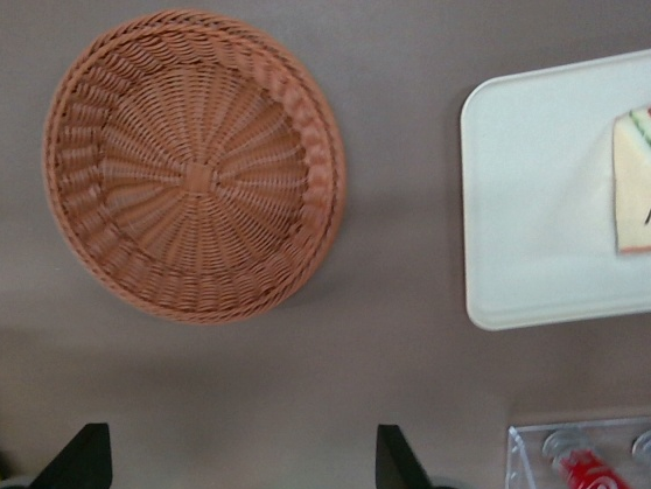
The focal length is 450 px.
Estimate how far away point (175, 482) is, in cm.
63.6
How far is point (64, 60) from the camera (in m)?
0.45
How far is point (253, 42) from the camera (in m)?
0.38
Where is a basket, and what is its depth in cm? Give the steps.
Location: (196, 160)
Opposite edges: (44, 166), (343, 166)
Span in pixels = 343 - 44 = 299 px
Actual span ~ 28.5 cm
Distance = focal length * actual span / span in pixels = 450 * 28.5 / 299 = 42.9 cm
